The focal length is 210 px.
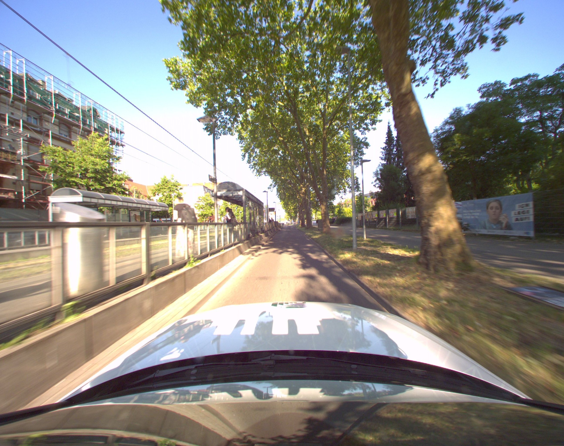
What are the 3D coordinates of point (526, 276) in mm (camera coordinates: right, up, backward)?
(4326, -969, -3804)

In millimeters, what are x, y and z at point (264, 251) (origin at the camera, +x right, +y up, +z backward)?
(-1086, -1463, -10607)

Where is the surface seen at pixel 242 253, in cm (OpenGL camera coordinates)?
(-186, -134, -904)

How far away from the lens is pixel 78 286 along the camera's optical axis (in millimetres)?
2535

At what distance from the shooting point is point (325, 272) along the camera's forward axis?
20.3 feet

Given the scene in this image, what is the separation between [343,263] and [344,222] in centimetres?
3380

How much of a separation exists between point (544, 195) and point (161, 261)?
47.6ft

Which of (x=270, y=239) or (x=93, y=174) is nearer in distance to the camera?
(x=270, y=239)

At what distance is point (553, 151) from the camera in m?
23.2

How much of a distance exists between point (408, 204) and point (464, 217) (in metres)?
19.0

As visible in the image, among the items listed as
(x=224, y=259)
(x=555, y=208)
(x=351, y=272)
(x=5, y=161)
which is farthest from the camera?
(x=5, y=161)

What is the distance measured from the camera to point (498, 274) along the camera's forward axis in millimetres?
3753

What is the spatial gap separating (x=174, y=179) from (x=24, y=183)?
20.4 metres

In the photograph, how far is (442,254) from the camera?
4.34 metres

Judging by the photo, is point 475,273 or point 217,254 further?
point 217,254

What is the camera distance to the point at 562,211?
343 inches

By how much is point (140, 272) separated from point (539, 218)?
15.1 m

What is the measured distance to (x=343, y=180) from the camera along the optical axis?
29738mm

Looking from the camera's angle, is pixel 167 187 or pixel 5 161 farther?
pixel 167 187

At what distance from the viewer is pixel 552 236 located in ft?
29.3

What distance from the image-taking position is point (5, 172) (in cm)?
2065

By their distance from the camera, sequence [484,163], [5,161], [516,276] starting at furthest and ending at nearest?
1. [5,161]
2. [484,163]
3. [516,276]

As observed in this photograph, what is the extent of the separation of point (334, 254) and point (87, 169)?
27457 mm
